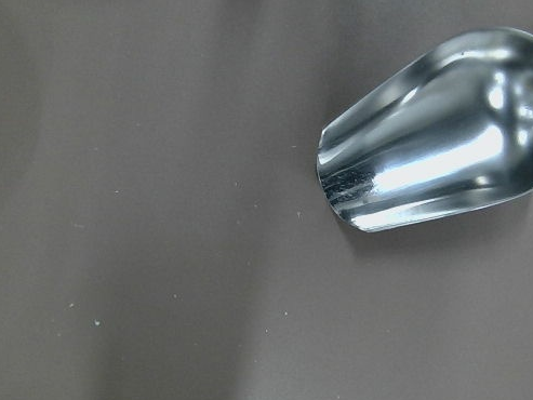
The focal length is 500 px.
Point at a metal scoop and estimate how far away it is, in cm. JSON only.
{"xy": [471, 127], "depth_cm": 28.8}
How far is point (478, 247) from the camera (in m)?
0.314
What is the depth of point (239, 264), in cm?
31.4
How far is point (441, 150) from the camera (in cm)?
29.1
